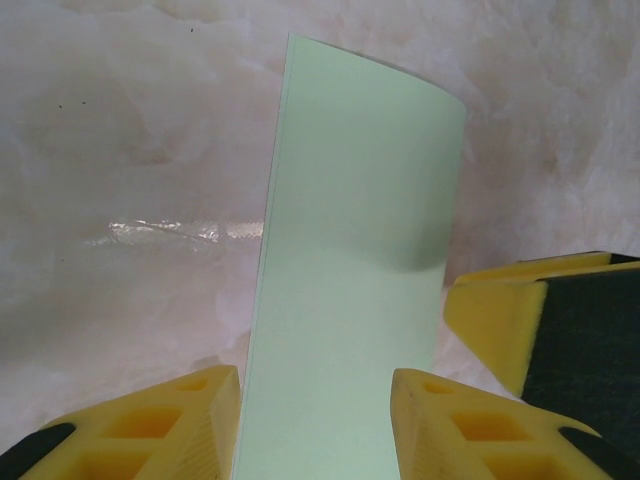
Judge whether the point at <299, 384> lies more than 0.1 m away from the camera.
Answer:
Yes.
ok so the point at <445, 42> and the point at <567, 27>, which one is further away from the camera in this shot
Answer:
The point at <567, 27>.
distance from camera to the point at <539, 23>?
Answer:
0.223 m.
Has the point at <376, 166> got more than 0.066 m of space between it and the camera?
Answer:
Yes.
